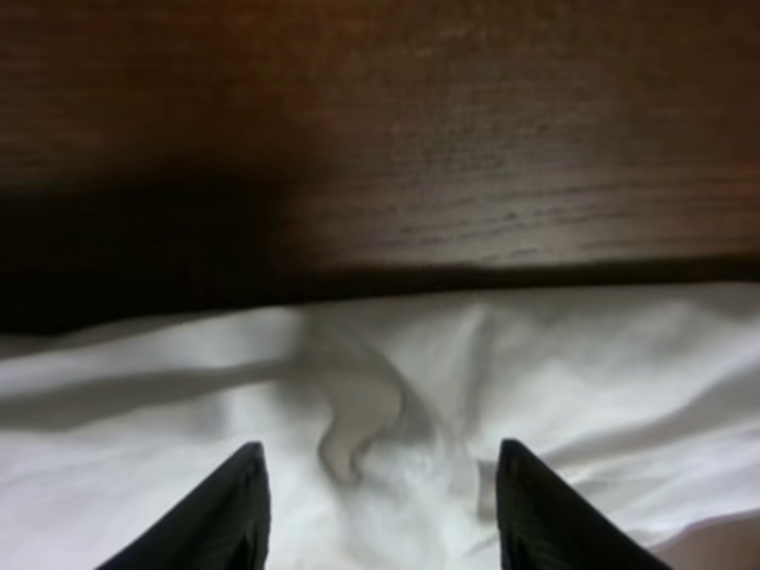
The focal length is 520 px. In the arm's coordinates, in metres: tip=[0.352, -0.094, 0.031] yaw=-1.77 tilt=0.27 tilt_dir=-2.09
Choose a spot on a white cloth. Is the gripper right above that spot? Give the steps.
White cloth: at (695, 396)
Going straight down, the gripper lands at: (344, 346)
Error right in the image ≈ 0.111 m
Error up in the image ≈ -0.036 m
Image right, in the arm's axes = (cos(yaw), sin(yaw)) = (cos(-1.77), sin(-1.77)) = (-0.198, -0.980)
Image up, in the arm's axes = (-sin(yaw), cos(yaw)) = (0.980, -0.198)
Move = error right × image right + error up × image up = 0.111 × (-0.198, -0.980) + (-0.036) × (0.980, -0.198) = (-0.057, -0.102) m
Goal = tip + move = (0.352, -0.094) + (-0.057, -0.102) = (0.295, -0.196) m
Length of the move = √((-0.057)² + (-0.102)²) = 0.117 m
Lined up (within 0.02 m)? 0.117 ≥ 0.02, so no
